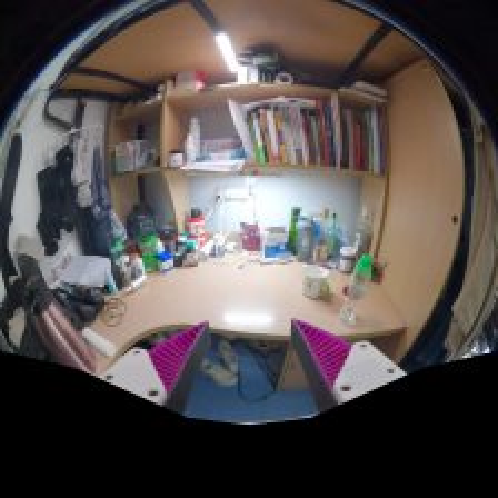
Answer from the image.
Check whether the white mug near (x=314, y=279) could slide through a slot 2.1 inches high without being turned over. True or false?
False
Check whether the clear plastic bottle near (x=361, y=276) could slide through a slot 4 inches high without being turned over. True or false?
False
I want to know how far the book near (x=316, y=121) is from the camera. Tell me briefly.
Somewhere near 25.2 inches.
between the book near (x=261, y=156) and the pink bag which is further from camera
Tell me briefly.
The pink bag, it's more distant.
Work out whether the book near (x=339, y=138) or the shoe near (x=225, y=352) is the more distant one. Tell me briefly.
The more distant is the shoe.
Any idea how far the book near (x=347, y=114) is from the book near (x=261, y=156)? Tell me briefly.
Around 17.0 inches, point to point.
